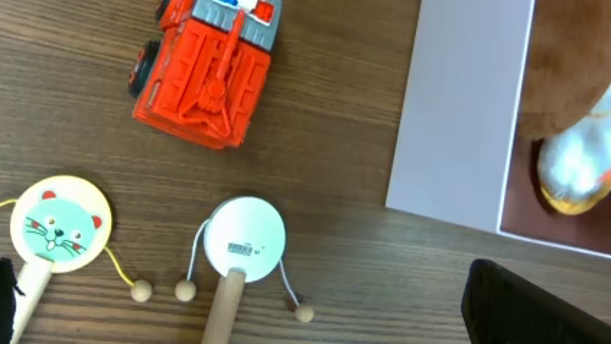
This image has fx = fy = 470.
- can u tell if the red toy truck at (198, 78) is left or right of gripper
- Left.
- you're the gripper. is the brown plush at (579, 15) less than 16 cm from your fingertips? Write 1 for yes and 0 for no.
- 0
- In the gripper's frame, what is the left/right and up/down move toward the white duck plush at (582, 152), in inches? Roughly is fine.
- Move the gripper 9 in to the right and 4 in down.
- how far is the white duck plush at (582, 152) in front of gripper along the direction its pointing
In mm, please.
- 210 mm in the pointing direction.
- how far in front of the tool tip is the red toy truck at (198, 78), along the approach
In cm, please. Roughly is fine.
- Estimated 13 cm.
